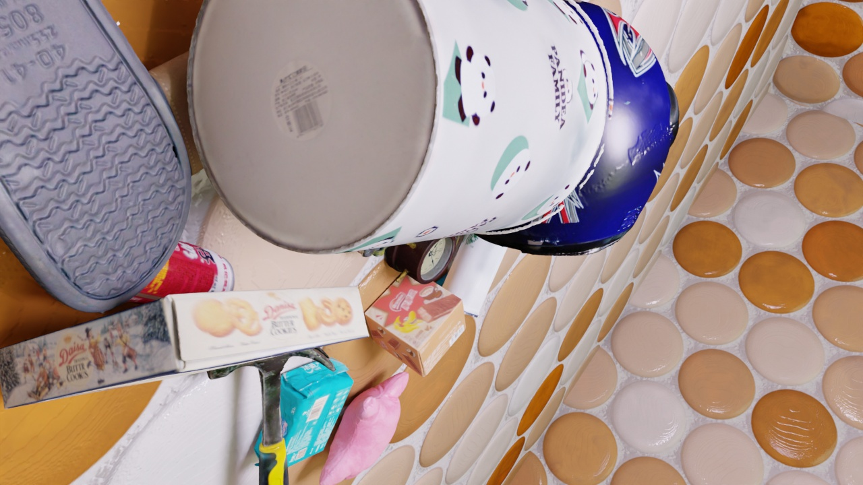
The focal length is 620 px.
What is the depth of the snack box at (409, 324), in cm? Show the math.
Endpoints: (444, 288), (389, 352)
True span ~ 11.3 cm
Span in the image = sqrt((444 - 389)**2 + (352 - 288)**2) = 84 px
Distance from the camera = focal length * true span / span in the image = 620 * 11.3 / 84 = 83.4 cm
